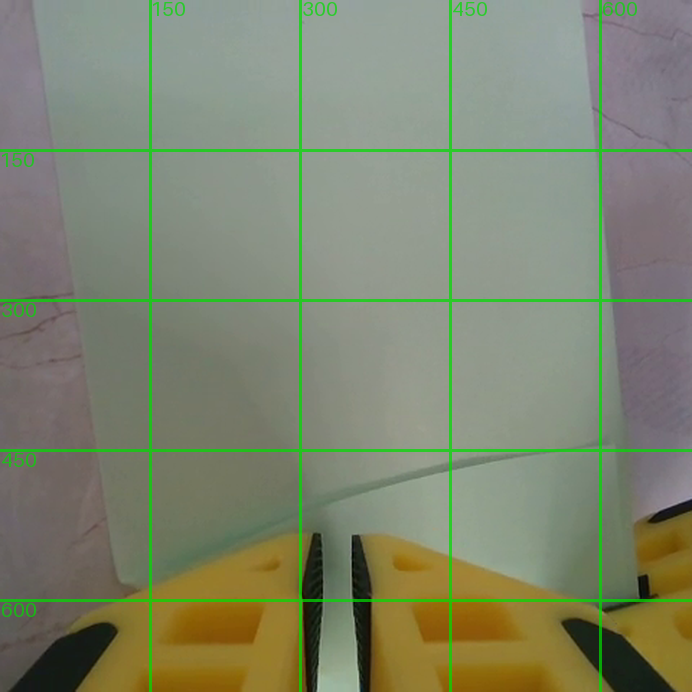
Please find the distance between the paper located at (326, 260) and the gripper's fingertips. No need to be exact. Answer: 5 centimetres
